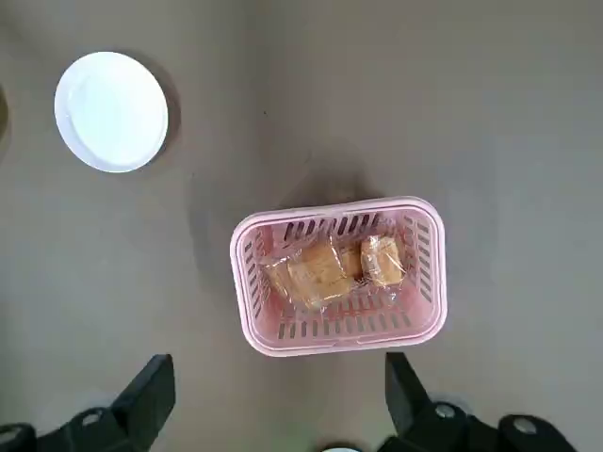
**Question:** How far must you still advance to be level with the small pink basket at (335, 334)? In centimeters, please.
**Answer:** Around 32.9 cm.

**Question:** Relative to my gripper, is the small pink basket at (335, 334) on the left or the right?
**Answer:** Right.

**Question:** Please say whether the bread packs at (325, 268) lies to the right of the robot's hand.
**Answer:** Yes.

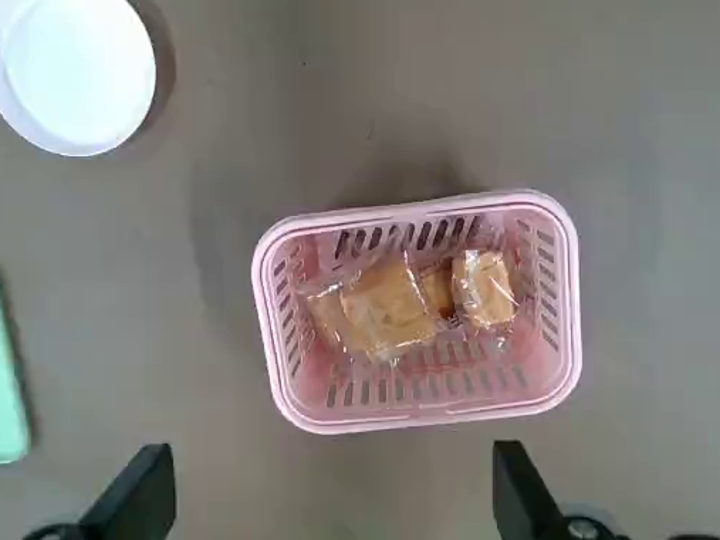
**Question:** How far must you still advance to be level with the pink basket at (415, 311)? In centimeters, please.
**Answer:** Around 34.0 cm.

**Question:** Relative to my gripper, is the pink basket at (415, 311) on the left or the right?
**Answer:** Right.

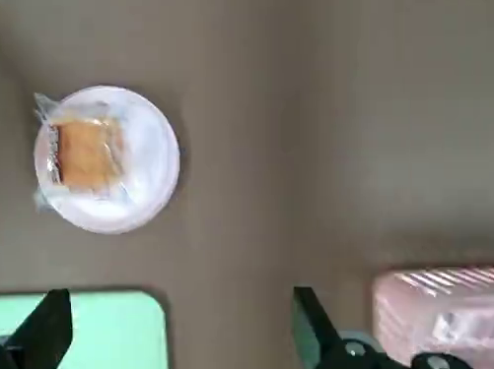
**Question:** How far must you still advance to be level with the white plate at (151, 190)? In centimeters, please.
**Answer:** Around 33.8 cm.

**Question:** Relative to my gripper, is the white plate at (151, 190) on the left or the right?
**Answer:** Left.

